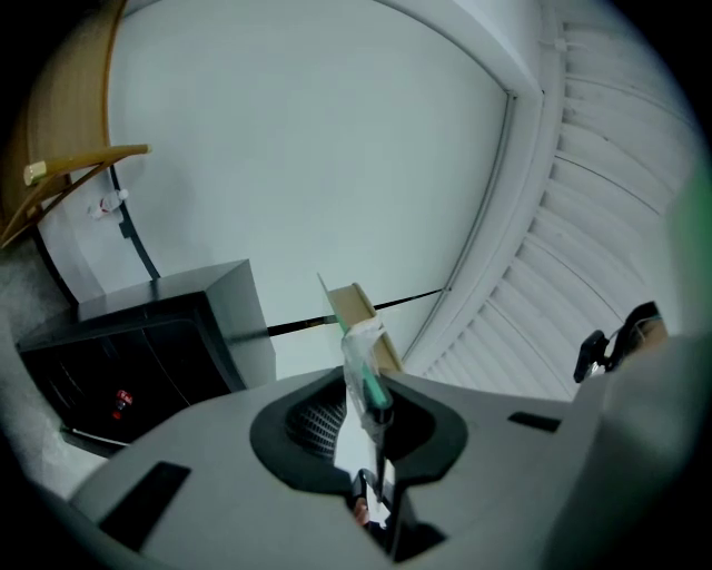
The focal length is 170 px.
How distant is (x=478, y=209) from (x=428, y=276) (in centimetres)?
70.5

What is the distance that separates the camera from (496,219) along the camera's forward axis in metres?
1.07

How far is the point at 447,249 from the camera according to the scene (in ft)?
4.17

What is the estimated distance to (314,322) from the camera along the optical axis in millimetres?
1188

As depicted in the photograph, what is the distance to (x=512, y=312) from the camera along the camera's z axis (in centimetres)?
129.0

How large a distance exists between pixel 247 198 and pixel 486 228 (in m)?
1.64

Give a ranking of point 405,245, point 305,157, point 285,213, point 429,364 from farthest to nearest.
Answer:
1. point 429,364
2. point 405,245
3. point 285,213
4. point 305,157

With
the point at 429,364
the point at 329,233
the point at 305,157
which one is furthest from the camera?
the point at 429,364

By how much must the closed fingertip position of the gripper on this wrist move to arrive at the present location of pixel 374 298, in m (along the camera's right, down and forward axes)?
(0.130, 0.054, 1.167)

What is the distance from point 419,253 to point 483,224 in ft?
2.19

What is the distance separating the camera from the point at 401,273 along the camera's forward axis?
3.983 ft

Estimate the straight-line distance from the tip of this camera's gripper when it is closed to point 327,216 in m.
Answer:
0.75

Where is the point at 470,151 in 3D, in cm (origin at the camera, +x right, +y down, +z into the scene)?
(71.4, -83.7, 76.9)

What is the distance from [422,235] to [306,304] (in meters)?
0.89

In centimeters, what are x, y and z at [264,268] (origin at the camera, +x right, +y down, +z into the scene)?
(-46.2, -8.1, 78.0)

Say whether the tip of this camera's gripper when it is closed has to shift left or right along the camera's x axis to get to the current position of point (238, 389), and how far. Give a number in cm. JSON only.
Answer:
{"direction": "left", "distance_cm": 22.0}

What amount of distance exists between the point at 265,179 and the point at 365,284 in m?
0.83

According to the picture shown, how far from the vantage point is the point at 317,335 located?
125.6 centimetres

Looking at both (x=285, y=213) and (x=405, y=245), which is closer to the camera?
(x=285, y=213)

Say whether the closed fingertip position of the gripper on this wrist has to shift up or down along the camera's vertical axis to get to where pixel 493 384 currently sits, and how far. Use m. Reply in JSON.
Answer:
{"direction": "down", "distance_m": 1.136}

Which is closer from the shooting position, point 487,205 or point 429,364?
point 487,205

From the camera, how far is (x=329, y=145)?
1.809 feet

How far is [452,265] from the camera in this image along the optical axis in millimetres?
1448

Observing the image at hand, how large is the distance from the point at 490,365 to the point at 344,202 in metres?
2.25

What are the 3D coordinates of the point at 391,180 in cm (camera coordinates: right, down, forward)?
(17.2, -51.6, 74.6)

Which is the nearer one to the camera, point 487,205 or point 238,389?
point 238,389

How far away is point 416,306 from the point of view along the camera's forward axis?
162.6 cm
